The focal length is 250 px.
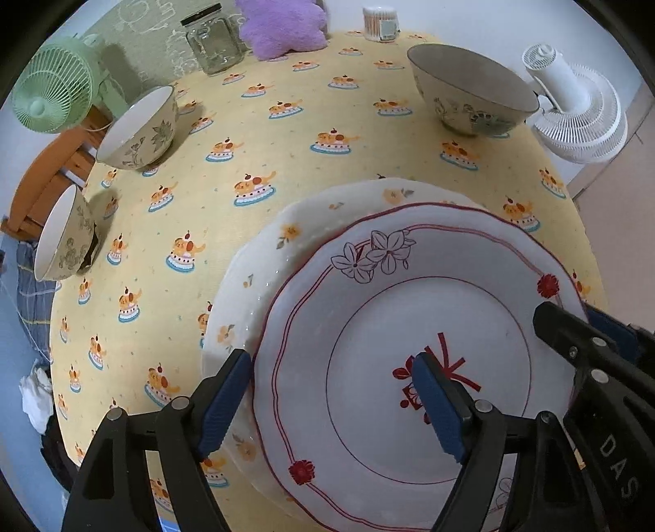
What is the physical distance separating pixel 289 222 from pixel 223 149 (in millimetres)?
162

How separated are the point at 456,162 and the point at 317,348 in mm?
191

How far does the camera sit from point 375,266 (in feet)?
0.40

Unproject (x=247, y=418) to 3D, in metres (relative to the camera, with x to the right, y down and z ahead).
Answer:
(-0.042, 0.067, 0.110)

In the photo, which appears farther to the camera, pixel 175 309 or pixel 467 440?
pixel 175 309

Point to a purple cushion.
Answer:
(282, 24)

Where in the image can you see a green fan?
(49, 94)

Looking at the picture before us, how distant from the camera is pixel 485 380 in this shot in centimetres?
11.0

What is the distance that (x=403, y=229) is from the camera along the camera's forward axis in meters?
0.12

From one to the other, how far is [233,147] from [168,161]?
0.10 metres

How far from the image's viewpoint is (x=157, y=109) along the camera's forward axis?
0.16 metres

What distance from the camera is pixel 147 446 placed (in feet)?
0.18

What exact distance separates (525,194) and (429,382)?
20.1cm

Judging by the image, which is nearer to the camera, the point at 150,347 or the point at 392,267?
the point at 392,267

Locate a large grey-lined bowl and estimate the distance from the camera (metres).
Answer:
(470,90), 0.117 metres

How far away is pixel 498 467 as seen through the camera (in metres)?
0.04

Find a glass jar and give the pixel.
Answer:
(213, 40)

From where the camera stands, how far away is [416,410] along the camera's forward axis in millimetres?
113

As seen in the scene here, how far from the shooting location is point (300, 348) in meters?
0.12

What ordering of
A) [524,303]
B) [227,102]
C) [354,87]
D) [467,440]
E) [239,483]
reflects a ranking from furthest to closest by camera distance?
[227,102] → [354,87] → [239,483] → [524,303] → [467,440]

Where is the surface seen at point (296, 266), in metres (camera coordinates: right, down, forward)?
(-0.017, -0.010, 0.126)
